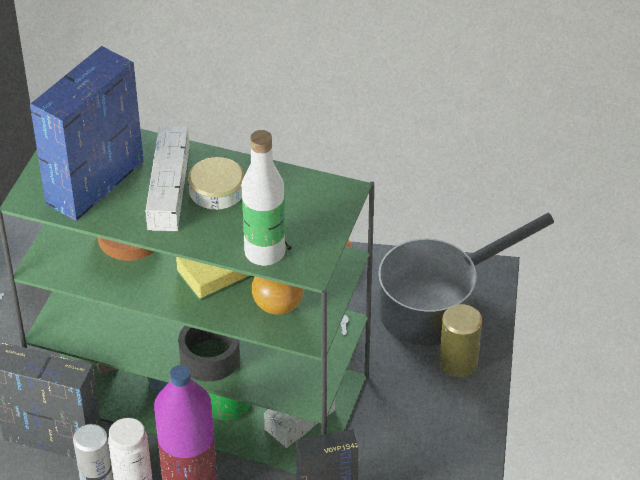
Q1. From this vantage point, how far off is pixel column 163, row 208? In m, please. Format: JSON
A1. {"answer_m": 2.71}

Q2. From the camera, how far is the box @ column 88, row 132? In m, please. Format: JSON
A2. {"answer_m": 2.67}

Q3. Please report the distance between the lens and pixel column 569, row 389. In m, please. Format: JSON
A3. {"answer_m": 4.19}

